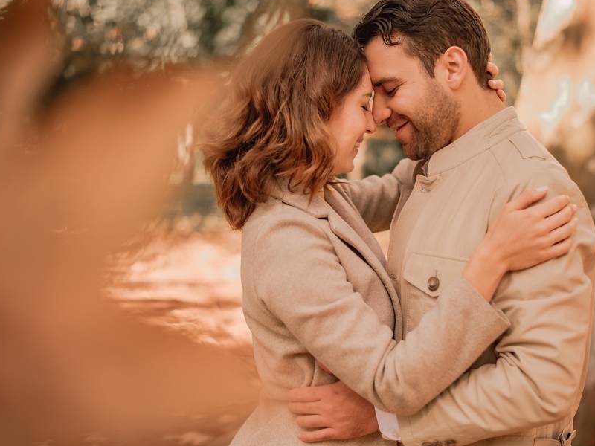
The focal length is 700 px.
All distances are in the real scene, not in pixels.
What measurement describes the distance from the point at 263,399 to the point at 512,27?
7.96 feet

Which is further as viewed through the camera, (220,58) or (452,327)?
(220,58)

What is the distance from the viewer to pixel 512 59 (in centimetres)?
337

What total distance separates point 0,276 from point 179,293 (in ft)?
2.34

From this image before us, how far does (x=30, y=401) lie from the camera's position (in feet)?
9.22

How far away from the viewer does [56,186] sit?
2.91m

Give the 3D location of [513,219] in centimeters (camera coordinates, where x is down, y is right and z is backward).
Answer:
(-1, 43, -139)

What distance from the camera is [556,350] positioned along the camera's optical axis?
1353 mm

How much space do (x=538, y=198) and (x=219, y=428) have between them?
200cm

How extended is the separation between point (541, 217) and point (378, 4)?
30.3 inches

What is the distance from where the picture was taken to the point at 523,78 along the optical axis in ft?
11.1

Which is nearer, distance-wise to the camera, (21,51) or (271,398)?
(271,398)

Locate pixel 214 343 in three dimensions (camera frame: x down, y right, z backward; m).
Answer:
(0.52, -0.36, -3.07)

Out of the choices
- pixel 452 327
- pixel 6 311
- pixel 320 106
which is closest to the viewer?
pixel 452 327

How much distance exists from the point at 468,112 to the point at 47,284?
1.89 meters

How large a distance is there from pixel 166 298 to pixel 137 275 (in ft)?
0.51

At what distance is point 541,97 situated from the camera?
133 inches

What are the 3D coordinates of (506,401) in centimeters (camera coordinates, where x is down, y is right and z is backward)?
(35, 41, -137)

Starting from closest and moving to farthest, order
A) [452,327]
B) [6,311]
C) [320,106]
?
[452,327], [320,106], [6,311]

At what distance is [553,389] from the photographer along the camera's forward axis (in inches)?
53.4

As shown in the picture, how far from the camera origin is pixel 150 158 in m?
3.02

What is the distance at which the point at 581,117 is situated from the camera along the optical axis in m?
3.31

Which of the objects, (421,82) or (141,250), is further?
(141,250)
